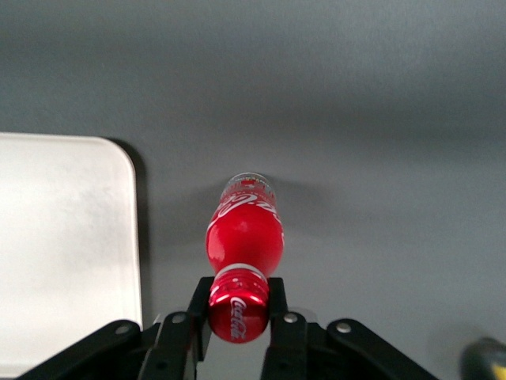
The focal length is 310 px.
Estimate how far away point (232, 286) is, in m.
0.12
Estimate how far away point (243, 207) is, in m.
0.19
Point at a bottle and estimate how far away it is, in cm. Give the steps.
Location: (245, 243)
Edge pixels: (208, 259), (280, 256)
Apparent span = √((280 - 208)² + (259 - 256)²) = 72 px
Actual span ≈ 4.2 cm
Distance from the camera = focal length × actual span / apparent span = 310 × 4.2 / 72 = 18.1 cm
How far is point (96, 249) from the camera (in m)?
0.30
